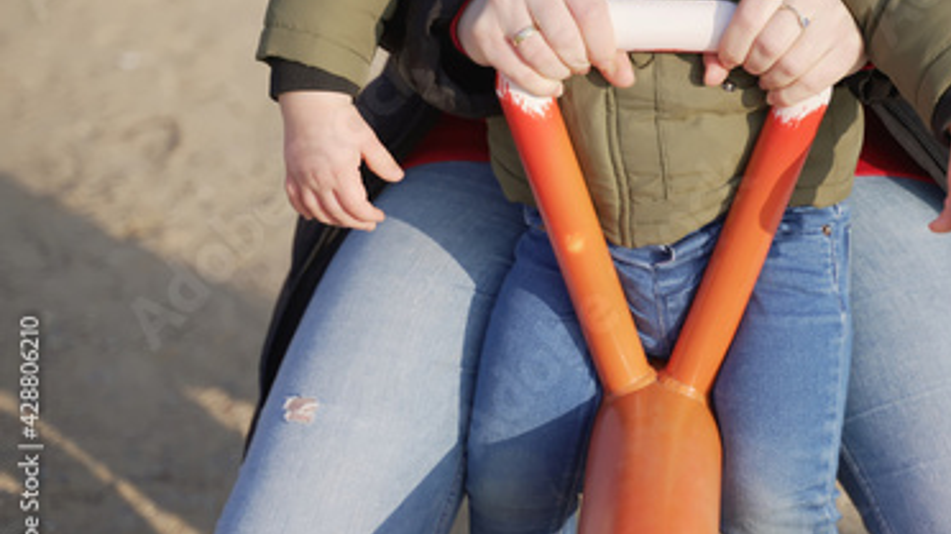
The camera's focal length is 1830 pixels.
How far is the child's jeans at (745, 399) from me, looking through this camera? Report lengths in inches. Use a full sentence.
The estimated depth of the child's jeans at (745, 399) from the camera is 45.1 inches.
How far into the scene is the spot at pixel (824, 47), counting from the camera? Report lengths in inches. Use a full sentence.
In this image, the depth of the spot at pixel (824, 47) is roughly 43.4 inches.
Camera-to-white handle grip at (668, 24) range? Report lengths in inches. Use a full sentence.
Seen from the camera, the white handle grip at (668, 24) lies at a depth of 42.7 inches.
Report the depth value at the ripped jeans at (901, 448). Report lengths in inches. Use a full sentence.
Measured from the camera, the ripped jeans at (901, 448) are 46.5 inches away.
